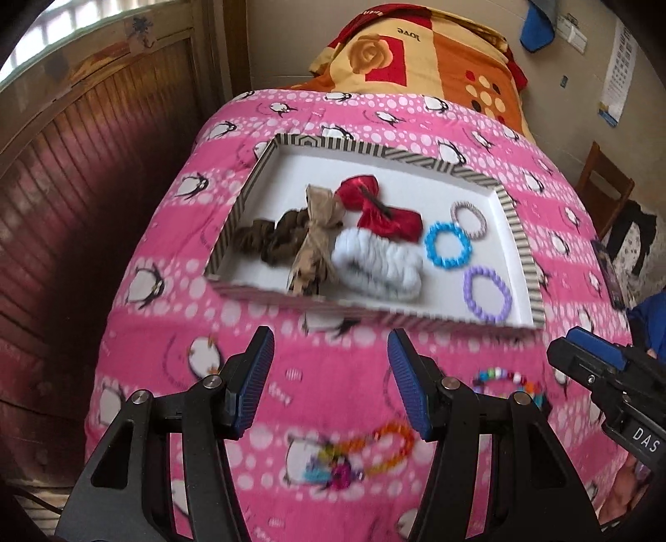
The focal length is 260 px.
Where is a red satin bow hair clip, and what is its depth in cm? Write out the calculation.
Location: (359, 192)
Edge pixels: (342, 181), (415, 242)
Apparent size = sqrt((415 - 342)^2 + (242 - 181)^2) = 95 px
Real size: about 10.7 cm
Depth = focal length * real size / apparent size = 260 * 10.7 / 95 = 29.3 cm
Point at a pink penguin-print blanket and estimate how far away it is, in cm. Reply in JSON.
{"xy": [331, 390], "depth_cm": 18.9}
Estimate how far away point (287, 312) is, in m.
0.220
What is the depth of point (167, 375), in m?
0.178
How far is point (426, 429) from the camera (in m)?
0.063
